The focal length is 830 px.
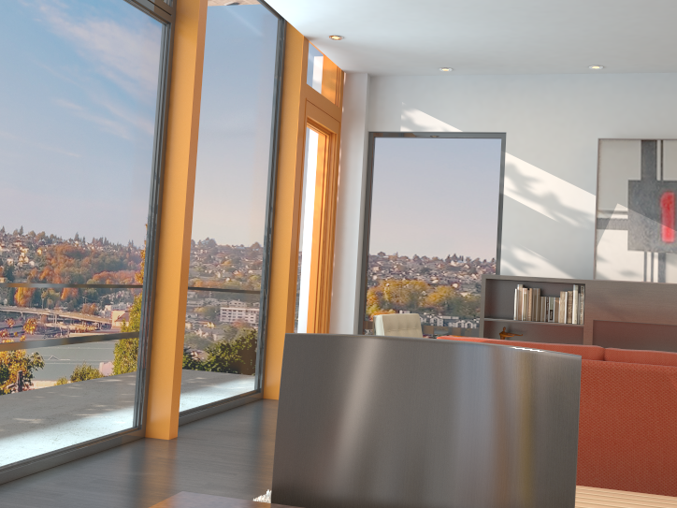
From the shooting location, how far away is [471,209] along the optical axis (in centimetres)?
820

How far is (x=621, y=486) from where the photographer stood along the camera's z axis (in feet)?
10.3

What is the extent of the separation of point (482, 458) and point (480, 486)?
1.7 inches

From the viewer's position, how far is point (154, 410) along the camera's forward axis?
5.26 metres

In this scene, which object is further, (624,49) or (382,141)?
(382,141)

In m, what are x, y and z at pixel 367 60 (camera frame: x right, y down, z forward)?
(0.28, -1.85, 7.87)

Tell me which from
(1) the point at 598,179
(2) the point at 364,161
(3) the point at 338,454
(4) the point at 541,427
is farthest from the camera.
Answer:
(2) the point at 364,161

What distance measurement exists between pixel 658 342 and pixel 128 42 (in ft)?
16.0

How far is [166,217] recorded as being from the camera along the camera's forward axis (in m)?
5.30

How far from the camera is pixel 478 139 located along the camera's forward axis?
821 cm

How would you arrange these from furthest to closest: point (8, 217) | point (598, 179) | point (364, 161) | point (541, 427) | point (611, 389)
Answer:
point (364, 161), point (598, 179), point (8, 217), point (611, 389), point (541, 427)

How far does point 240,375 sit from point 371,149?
9.64 ft

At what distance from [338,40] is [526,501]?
21.0ft

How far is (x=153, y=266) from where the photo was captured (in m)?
5.25

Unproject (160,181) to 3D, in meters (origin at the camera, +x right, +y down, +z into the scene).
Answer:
(-1.13, -0.46, 5.27)

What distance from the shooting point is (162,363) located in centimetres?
526

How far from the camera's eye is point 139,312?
17.0 feet

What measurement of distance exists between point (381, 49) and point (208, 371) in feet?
10.8

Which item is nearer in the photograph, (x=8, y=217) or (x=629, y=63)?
(x=8, y=217)

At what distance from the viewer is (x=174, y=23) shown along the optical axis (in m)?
5.33

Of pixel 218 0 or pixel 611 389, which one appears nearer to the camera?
pixel 611 389

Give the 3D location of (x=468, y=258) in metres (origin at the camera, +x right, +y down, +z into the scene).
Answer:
(1.28, 0.05, 8.20)

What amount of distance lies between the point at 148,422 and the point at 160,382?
263mm
